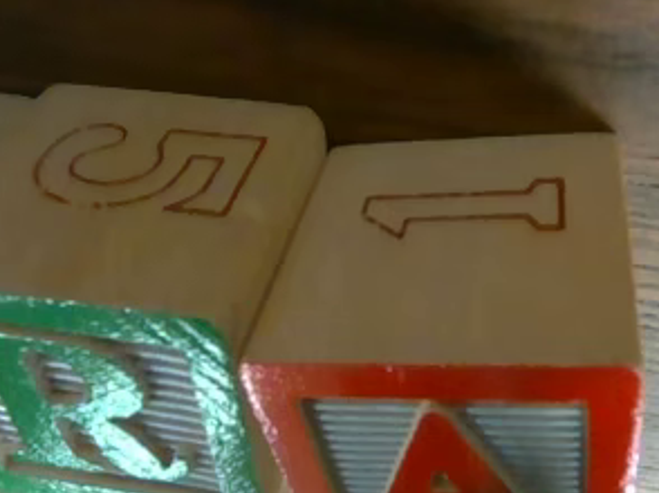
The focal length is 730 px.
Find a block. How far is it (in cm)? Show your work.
Position in the image: (442, 361)
Endpoints: (247, 352), (637, 352)
Span in pixels = 637 − 247 = 390 px
Physical span ≈ 2.9 cm
Depth = focal length × physical span ÷ span in pixels = 730 × 2.9 ÷ 390 = 5.4 cm
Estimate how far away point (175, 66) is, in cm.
7.3
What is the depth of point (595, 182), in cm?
6.6
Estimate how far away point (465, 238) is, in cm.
6.2
